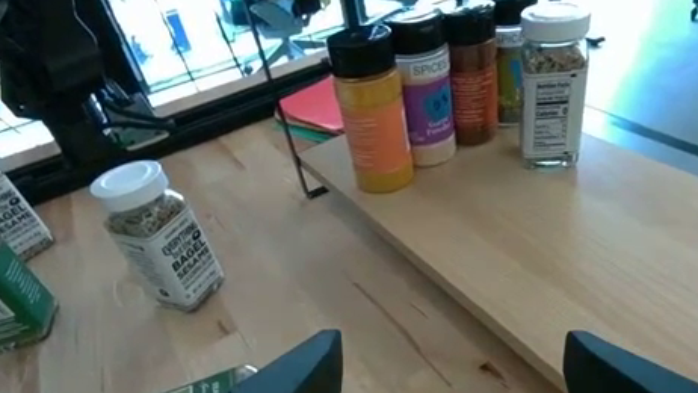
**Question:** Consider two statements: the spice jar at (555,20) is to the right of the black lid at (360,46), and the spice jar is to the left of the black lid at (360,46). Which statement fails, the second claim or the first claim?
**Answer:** the second claim

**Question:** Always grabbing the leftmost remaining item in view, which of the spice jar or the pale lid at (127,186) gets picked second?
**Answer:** the spice jar

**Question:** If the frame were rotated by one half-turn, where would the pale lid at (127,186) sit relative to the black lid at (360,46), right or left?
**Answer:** right

